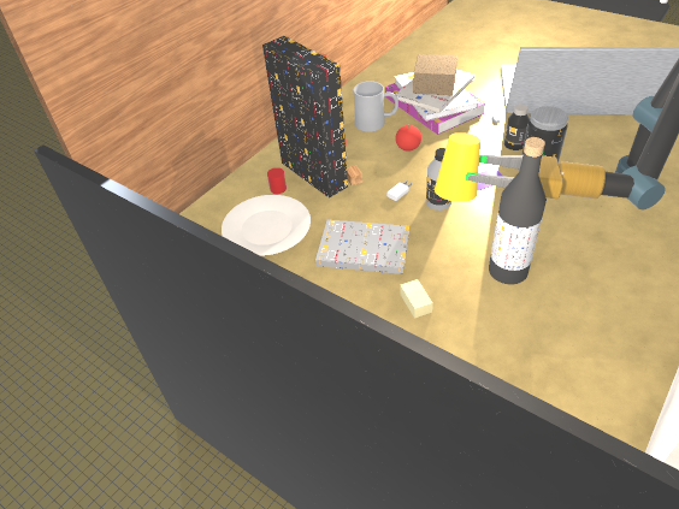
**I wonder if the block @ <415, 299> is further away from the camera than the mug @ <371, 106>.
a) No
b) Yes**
a

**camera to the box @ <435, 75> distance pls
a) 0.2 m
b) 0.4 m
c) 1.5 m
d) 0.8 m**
c

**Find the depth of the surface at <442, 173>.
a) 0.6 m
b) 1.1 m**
b

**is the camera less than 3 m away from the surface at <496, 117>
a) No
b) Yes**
b

